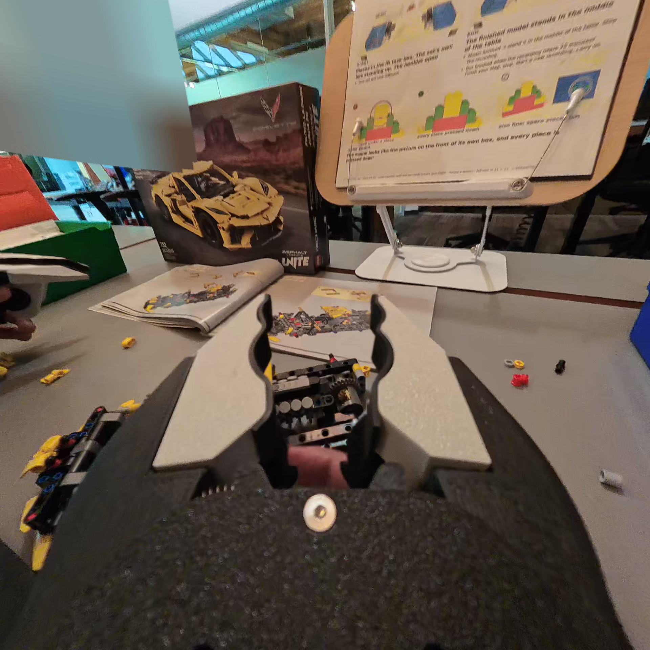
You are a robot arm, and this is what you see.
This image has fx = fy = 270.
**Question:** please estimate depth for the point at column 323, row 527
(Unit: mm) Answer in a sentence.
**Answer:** The point at column 323, row 527 has a depth from the camera of 51mm.

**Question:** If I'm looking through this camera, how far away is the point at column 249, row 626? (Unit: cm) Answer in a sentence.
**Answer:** The point at column 249, row 626 sits 3.8cm from the camera.

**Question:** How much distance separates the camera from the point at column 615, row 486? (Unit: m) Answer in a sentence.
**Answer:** The depth of the point at column 615, row 486 is 0.164m.

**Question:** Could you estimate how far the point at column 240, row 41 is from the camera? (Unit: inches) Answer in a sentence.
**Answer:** The point at column 240, row 41 lies at roughly 147.7in from the camera.

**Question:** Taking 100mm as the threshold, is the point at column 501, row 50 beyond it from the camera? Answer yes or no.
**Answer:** yes

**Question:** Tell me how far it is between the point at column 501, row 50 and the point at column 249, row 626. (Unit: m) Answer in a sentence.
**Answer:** From the point at column 501, row 50 to the point at column 249, row 626 it is 0.460m.

